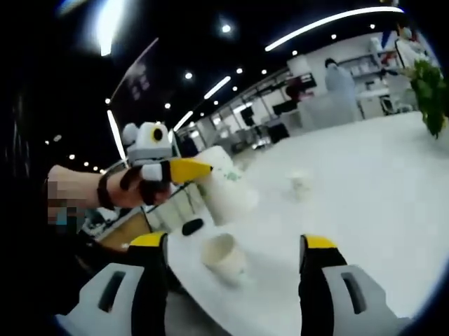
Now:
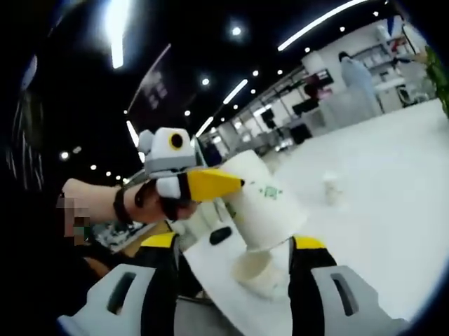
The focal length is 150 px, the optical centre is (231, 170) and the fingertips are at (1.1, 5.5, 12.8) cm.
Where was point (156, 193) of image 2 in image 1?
[139, 178]
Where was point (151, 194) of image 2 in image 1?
[134, 179]
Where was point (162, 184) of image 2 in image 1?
[147, 169]
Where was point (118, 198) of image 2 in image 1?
[102, 184]
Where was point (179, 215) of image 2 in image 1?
[156, 199]
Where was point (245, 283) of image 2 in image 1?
[213, 267]
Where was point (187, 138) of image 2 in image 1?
[166, 132]
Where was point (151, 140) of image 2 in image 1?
[136, 133]
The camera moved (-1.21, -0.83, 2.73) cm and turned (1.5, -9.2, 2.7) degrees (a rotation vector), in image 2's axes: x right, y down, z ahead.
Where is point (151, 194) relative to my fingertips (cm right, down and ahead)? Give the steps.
Same point in image 1: (134, 179)
Lens distortion: too large to triangulate
Estimated depth: about 17.6 cm
Right of the camera: about -10.7 cm
Down from the camera: about 3.2 cm
Offset = (right, down, depth) - fingertips = (-10.7, 3.2, 17.6) - (1.1, 5.5, 12.8) = (-11.8, -2.3, 4.8) cm
Would the fingertips close on that exact spot? no
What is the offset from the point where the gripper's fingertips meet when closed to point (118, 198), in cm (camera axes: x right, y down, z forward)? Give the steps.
Same point in image 1: (102, 184)
Lens distortion: too large to triangulate
Estimated depth: about 20.8 cm
Right of the camera: about -20.3 cm
Down from the camera: about 5.0 cm
Offset = (right, down, depth) - fingertips = (-20.3, 5.0, 20.8) - (1.1, 5.5, 12.8) = (-21.4, -0.5, 8.0) cm
Would the fingertips close on that exact spot? no
